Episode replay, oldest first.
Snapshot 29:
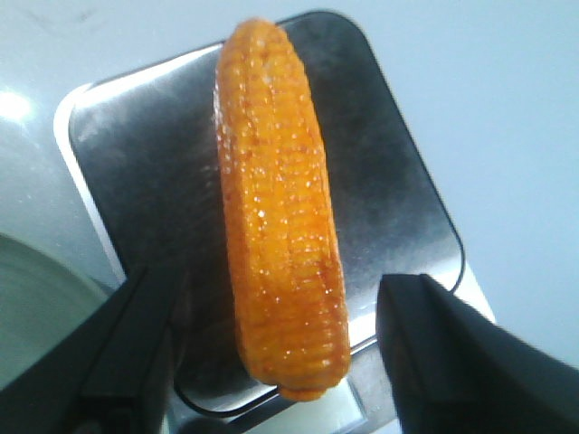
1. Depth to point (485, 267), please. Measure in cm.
24.2 centimeters
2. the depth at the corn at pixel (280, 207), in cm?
14.6 centimeters
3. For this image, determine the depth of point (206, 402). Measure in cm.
16.9 centimeters
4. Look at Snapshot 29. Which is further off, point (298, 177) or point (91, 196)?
Point (91, 196)
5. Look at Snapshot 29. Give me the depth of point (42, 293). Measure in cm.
18.8 centimeters
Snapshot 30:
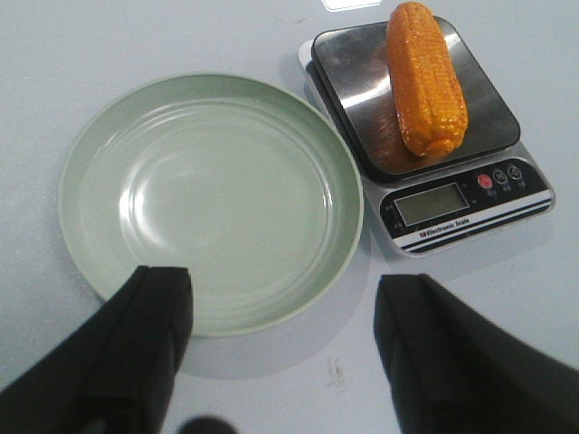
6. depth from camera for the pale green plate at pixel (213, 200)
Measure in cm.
31.6 centimeters
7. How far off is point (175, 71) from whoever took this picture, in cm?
37.5 centimeters
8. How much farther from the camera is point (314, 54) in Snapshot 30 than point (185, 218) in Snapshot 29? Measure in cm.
17.6 centimeters
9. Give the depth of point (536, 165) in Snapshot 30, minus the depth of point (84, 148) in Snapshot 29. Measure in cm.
18.2 centimeters
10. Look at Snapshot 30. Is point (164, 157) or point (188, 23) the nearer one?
Point (164, 157)
